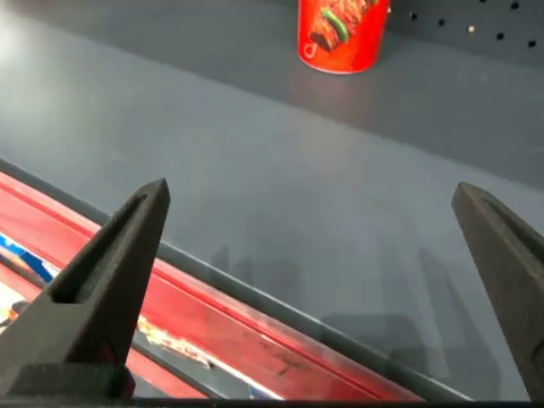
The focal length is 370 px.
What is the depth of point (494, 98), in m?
0.330
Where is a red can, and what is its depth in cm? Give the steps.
Location: (340, 23)
Edges: (298, 36), (381, 36)
Apparent span = 381 − 298 = 83 px
True span ≈ 7.7 cm
Distance from the camera = focal length × true span / apparent span = 370 × 7.7 / 83 = 34.3 cm
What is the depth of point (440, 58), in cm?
37.1
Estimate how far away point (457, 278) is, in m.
0.211
